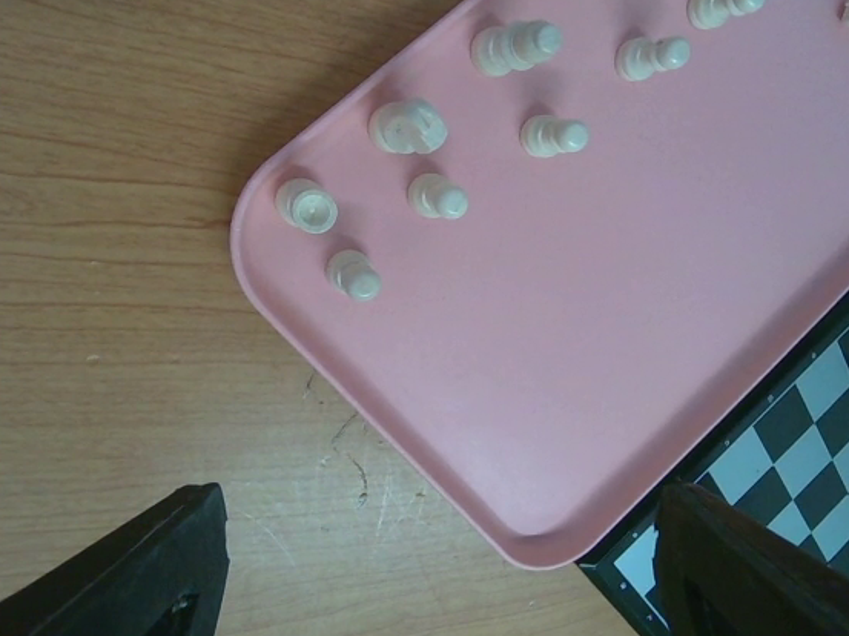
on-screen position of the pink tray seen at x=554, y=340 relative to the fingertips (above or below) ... above
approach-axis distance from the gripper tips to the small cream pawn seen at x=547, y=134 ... 15 cm
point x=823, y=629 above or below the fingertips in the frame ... below
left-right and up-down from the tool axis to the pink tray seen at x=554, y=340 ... right: 5 cm, down: 5 cm
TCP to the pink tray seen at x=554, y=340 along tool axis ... 15 cm
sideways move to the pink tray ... right: 5 cm
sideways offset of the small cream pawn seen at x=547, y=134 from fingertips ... right: 4 cm
